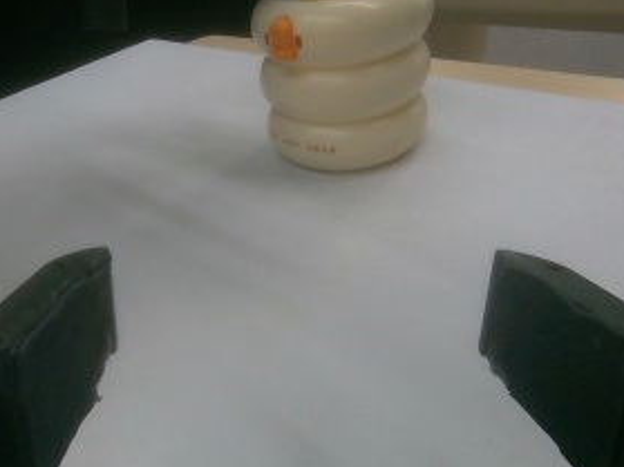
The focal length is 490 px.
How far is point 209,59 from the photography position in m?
0.525

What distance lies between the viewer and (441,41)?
1798 mm

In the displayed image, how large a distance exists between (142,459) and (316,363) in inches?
2.93

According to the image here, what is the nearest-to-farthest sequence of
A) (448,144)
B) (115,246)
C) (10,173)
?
(115,246), (448,144), (10,173)

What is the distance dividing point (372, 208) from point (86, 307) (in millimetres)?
211

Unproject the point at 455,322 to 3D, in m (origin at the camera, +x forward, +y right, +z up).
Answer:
(0.207, 0.058, -0.037)

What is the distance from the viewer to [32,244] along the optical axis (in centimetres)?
27.5

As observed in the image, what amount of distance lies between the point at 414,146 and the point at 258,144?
10.8 cm

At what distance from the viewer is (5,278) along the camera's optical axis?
251mm

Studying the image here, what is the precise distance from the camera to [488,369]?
0.188 meters

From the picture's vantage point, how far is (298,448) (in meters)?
0.167

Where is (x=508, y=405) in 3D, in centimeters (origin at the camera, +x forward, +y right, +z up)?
(17.6, 6.8, -6.0)

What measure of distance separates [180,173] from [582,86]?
0.329 meters

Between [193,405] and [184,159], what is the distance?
20.6 cm

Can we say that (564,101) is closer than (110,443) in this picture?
No

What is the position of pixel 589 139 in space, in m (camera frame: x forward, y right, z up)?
(0.315, 0.166, 0.057)

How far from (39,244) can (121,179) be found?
76 millimetres

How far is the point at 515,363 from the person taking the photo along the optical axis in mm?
95

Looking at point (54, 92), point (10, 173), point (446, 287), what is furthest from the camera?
point (54, 92)

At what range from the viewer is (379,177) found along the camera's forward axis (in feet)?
0.987

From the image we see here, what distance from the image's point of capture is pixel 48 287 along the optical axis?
2.88 inches

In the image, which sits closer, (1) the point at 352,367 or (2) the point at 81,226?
(1) the point at 352,367

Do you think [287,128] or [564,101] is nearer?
[287,128]
